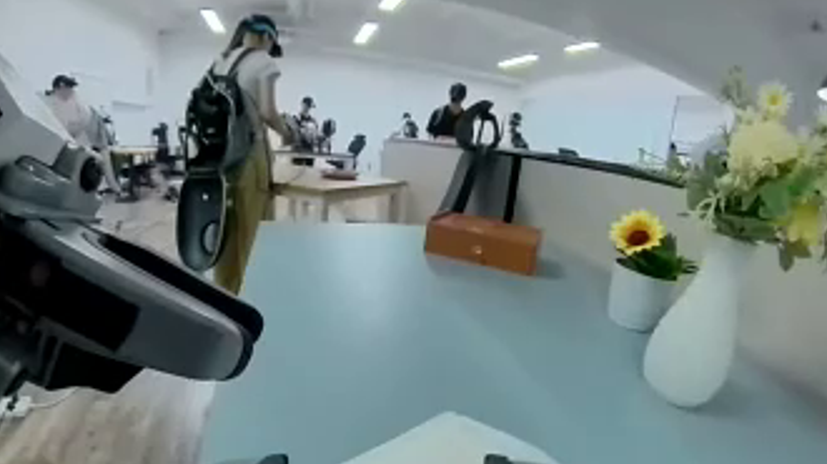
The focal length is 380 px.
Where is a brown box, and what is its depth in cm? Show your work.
Location: (482, 242)
Edges: (426, 230), (536, 252)
Apparent span = sqrt((536 - 426)^2 + (252 - 230)^2) = 112 px
Actual span ≈ 24.0 cm
Depth = focal length * actual span / apparent span = 380 * 24.0 / 112 = 81.4 cm
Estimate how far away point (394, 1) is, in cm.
435.8
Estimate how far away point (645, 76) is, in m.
4.32
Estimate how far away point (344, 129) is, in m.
5.22
